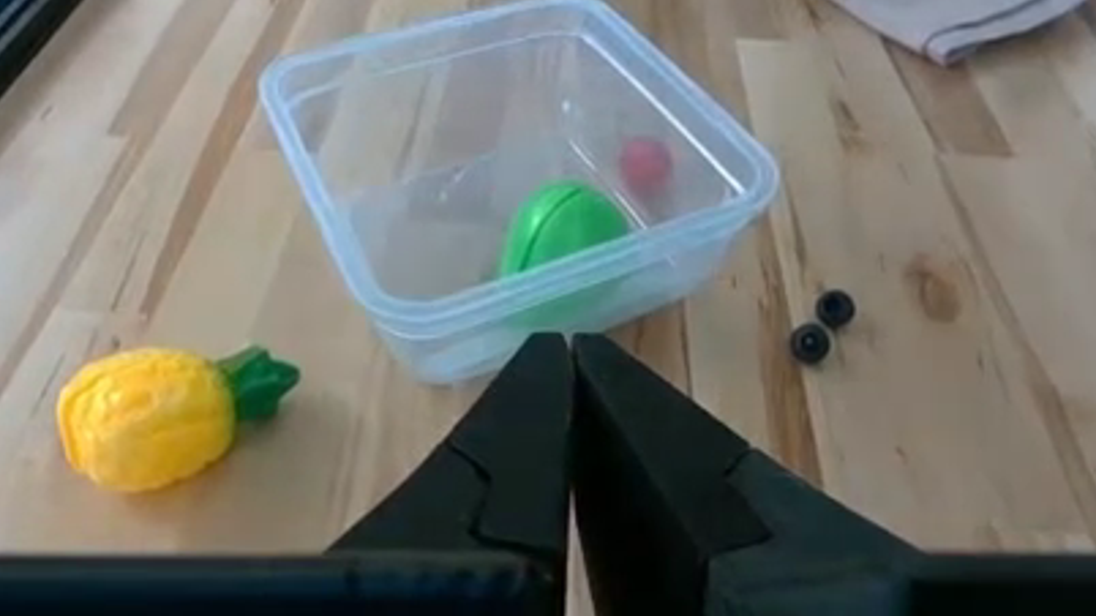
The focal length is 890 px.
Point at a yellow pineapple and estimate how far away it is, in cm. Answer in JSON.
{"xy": [156, 415], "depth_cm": 29.0}
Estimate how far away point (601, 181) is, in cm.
43.2
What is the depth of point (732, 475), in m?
0.069
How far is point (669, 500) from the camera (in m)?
0.066
